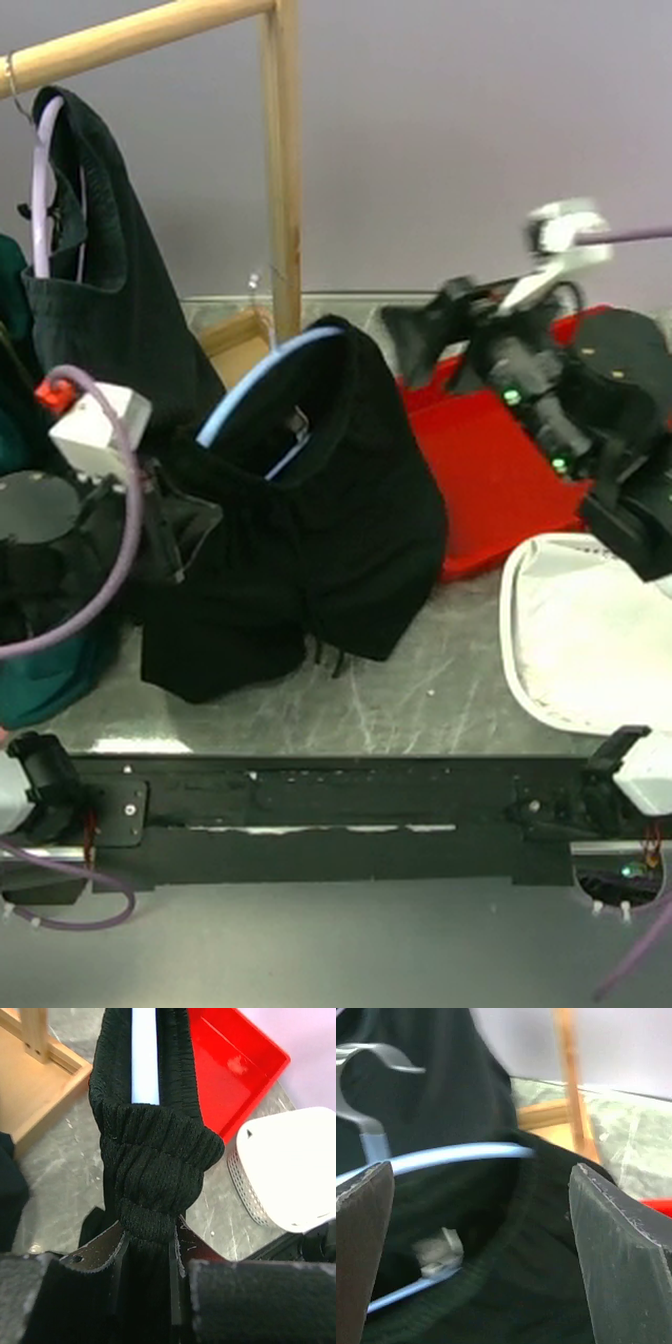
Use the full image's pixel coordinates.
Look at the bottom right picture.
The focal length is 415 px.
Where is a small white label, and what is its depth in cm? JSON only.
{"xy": [439, 1252], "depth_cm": 33.1}
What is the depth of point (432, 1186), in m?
0.324
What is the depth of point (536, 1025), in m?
0.758
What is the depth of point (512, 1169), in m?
0.346
